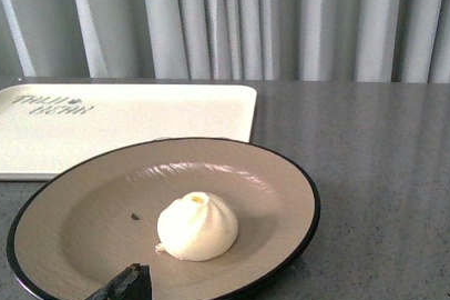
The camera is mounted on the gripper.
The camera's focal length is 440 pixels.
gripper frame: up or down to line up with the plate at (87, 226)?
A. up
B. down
B
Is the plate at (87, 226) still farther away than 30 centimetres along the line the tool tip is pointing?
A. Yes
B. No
B
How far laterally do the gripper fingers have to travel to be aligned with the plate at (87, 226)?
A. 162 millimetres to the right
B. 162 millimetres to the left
B
